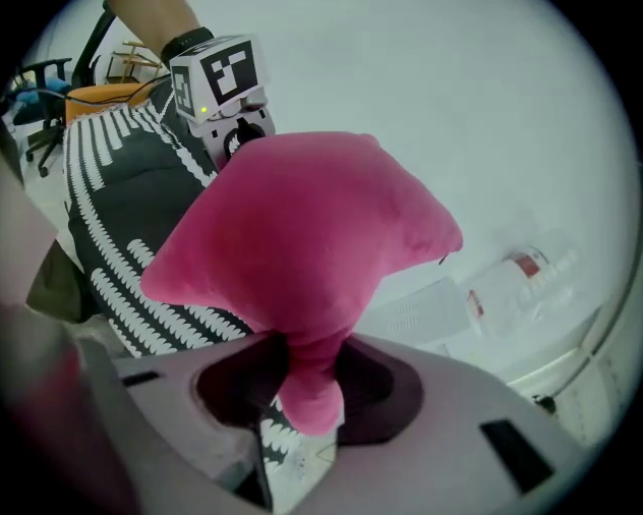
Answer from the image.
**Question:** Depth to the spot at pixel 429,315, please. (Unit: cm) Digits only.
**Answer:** 46.7

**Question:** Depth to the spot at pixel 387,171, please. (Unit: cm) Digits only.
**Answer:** 10.3

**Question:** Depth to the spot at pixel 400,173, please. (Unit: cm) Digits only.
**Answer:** 10.6

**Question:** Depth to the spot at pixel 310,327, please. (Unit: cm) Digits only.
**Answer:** 9.1

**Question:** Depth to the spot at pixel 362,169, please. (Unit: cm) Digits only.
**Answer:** 10.1

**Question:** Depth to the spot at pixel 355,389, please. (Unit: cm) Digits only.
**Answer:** 8.2

